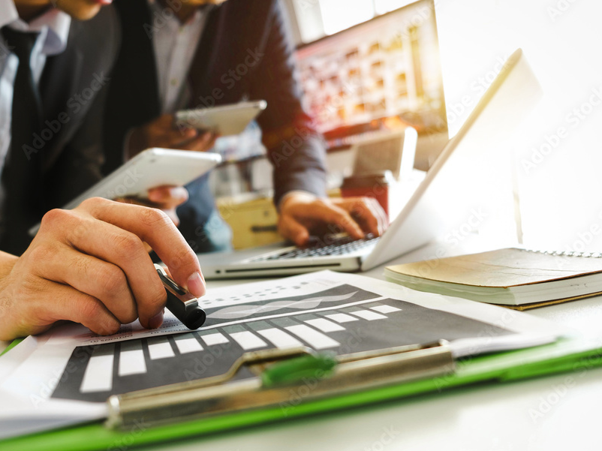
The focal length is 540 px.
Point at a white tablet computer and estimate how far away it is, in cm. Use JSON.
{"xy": [149, 175], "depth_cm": 43.7}
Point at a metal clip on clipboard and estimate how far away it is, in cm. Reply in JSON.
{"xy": [279, 381], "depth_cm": 15.4}
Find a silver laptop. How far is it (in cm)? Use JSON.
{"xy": [427, 199], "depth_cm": 34.4}
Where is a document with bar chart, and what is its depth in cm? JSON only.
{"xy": [214, 348], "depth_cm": 20.7}
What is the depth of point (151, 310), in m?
0.248
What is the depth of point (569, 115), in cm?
48.8
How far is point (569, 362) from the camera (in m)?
0.174
